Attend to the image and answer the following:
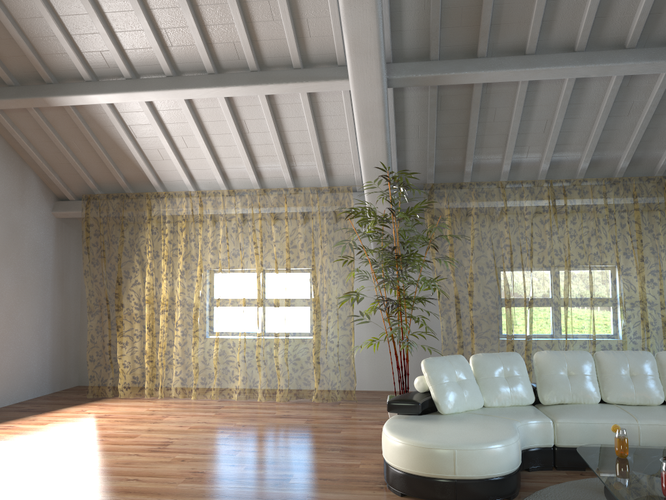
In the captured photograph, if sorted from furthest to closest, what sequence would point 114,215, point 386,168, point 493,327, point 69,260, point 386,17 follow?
point 114,215 > point 493,327 > point 69,260 > point 386,168 > point 386,17

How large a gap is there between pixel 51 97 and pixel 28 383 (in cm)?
355

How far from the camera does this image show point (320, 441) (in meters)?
5.03

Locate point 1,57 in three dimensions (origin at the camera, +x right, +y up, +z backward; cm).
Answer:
(-326, 189, -568)

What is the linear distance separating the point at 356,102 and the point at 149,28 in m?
1.99

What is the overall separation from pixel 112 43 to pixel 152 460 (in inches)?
146

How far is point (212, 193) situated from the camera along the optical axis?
15.7 meters

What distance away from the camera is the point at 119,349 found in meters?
24.2

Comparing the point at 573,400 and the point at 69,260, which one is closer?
the point at 573,400

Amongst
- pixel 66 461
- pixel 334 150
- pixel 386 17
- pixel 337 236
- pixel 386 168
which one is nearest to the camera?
pixel 66 461

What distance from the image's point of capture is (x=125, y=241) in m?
16.8

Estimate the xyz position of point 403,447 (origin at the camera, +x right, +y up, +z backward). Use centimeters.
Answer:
(44, -124, -362)

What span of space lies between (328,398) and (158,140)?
26.8ft

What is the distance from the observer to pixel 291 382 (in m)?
14.1

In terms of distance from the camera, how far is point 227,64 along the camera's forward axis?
5583 mm

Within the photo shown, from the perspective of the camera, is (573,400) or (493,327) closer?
(573,400)

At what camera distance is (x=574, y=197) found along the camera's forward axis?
11647 mm

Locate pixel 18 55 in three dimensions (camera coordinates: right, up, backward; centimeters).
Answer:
(-308, 190, -564)

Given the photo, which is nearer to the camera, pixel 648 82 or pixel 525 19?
pixel 525 19

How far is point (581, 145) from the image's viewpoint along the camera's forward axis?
20.7 ft

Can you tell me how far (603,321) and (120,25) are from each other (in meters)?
10.1

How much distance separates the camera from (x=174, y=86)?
5.58 meters

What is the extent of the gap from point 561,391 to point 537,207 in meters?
8.31
